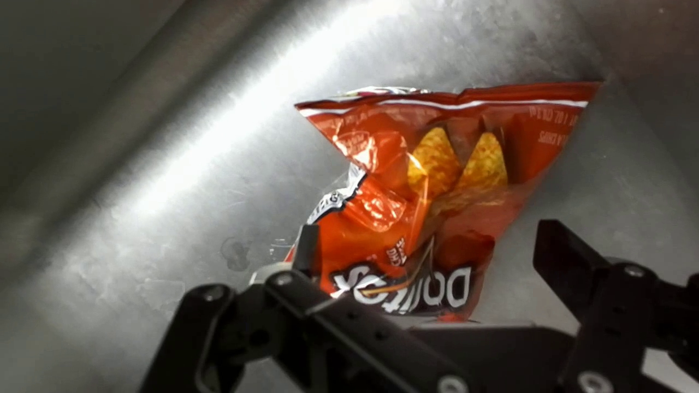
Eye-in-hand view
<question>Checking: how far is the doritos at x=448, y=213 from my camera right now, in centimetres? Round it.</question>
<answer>I'd estimate 18 centimetres.</answer>
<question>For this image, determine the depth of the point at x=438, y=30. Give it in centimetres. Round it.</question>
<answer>Looks like 20 centimetres.</answer>
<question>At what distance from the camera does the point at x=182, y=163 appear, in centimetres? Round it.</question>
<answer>It's roughly 25 centimetres from the lens.</answer>
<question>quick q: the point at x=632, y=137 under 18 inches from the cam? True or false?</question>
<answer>true</answer>
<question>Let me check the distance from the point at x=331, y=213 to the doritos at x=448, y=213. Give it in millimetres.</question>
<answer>Roughly 59 millimetres in a straight line.</answer>
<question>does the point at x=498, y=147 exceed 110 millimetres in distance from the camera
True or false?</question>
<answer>true</answer>
